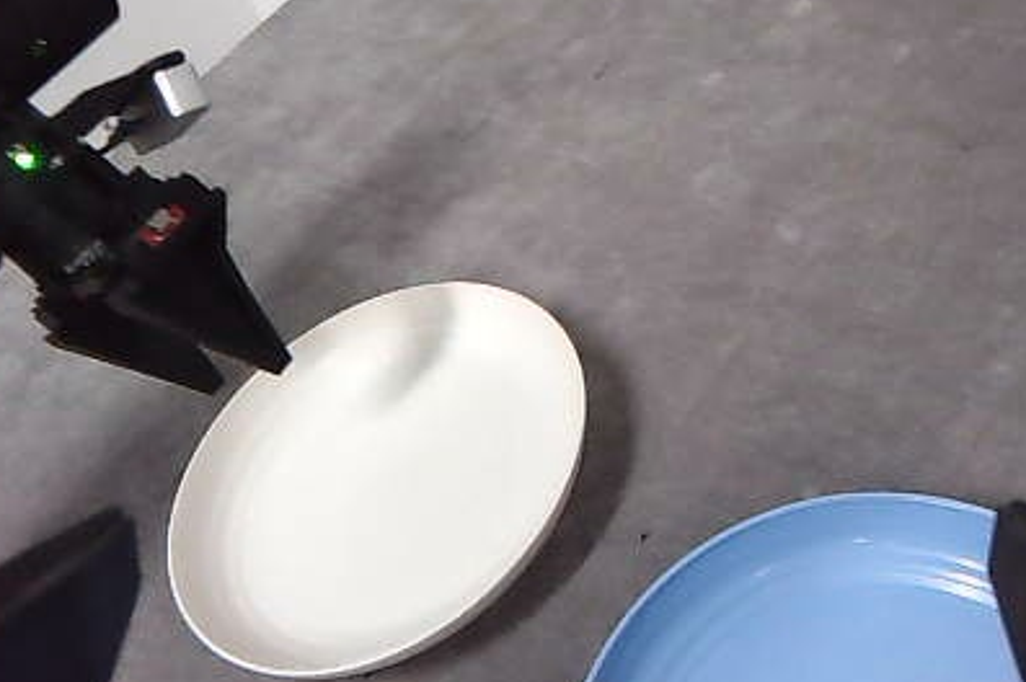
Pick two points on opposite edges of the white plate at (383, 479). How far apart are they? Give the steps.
True span ≈ 19.7 cm
Edge pixels: (211, 650), (547, 314)
Apparent span = √((547 - 211)² + (650 - 314)²) = 475 px
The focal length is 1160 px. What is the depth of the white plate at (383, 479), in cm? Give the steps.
Distance = focal length × true span / apparent span = 1160 × 19.7 / 475 = 48.1 cm
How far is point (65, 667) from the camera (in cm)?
10.7
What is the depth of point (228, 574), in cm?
51.1
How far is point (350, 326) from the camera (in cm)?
58.2
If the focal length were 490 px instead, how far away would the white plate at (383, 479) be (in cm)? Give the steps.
Distance = focal length × true span / apparent span = 490 × 19.7 / 475 = 20.3 cm
